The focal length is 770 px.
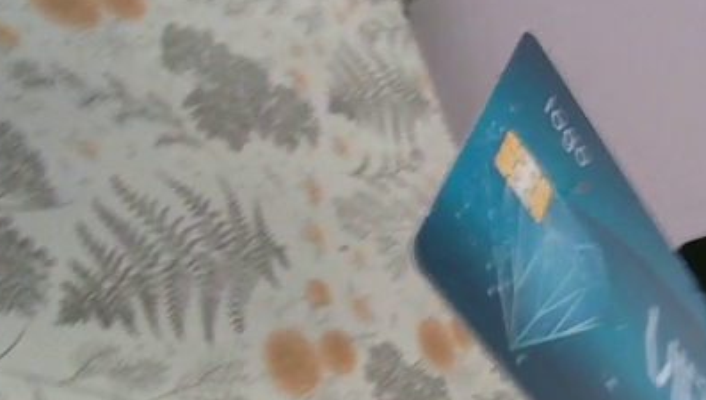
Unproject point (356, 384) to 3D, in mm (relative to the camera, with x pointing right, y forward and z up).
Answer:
(4, 484, -116)

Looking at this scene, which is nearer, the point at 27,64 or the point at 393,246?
the point at 27,64

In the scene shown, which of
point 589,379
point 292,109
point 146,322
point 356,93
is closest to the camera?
point 589,379

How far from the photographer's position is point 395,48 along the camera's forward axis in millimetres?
728

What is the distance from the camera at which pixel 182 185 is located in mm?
457

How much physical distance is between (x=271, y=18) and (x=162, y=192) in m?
0.207

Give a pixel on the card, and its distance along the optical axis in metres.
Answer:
[589,301], 0.104 metres

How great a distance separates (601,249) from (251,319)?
0.356 m

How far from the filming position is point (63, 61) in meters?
0.437

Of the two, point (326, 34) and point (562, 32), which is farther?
point (562, 32)

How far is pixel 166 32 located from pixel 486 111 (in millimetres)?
433

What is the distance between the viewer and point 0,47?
41.2cm

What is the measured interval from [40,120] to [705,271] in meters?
0.330

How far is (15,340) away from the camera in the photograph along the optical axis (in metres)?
0.348

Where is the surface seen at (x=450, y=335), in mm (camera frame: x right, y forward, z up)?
(76, 584, -104)

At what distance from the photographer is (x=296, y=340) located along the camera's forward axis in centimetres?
46.4

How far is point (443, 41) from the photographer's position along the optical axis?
0.825 meters

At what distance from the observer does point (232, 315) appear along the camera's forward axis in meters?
0.439
